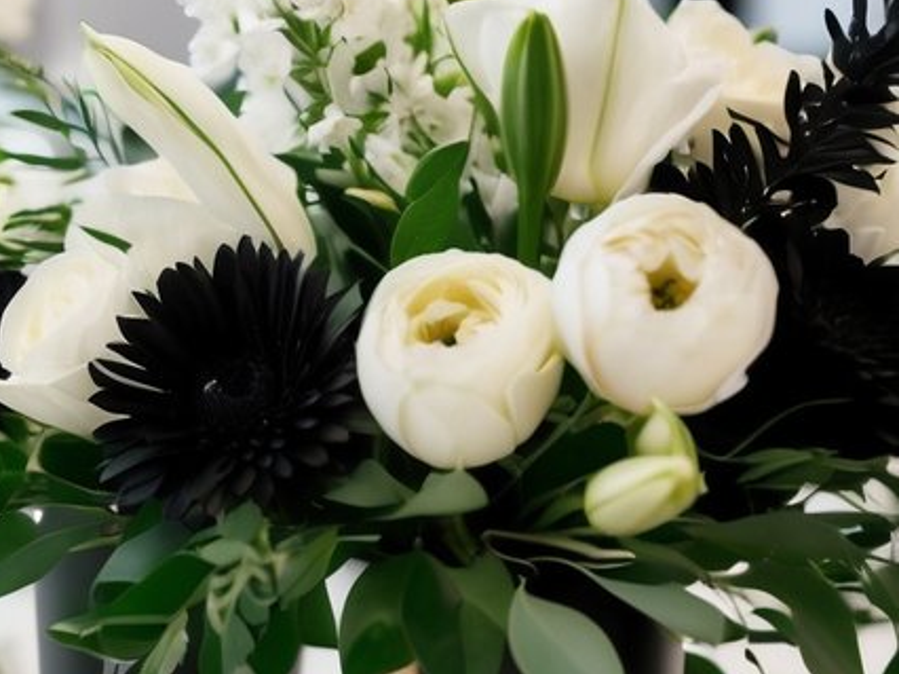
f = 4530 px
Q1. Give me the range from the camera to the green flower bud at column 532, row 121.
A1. 1.52 metres

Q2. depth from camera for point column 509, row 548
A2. 1.52 metres

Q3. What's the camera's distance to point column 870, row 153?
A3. 1.54 metres

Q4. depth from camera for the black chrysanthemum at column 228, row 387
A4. 1.52 metres

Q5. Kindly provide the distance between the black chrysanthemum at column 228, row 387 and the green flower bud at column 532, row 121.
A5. 0.14 metres

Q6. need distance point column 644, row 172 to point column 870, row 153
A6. 0.08 metres

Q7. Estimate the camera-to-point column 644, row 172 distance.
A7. 1.53 metres

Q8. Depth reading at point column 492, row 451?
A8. 1.48 metres

